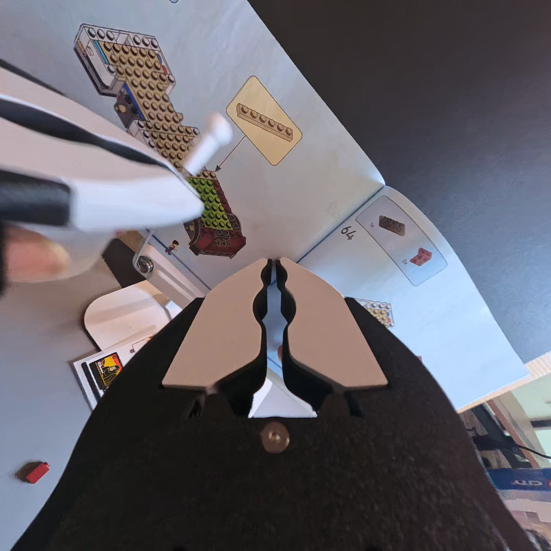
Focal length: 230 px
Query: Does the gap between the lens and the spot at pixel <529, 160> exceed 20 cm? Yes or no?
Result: no
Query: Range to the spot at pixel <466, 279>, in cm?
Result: ~12.9 cm
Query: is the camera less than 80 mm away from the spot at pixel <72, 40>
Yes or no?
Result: no
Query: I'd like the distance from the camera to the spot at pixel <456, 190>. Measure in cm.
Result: ~12.4 cm
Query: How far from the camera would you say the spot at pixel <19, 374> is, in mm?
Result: ~193 mm
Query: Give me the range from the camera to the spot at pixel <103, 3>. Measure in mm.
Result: ~119 mm
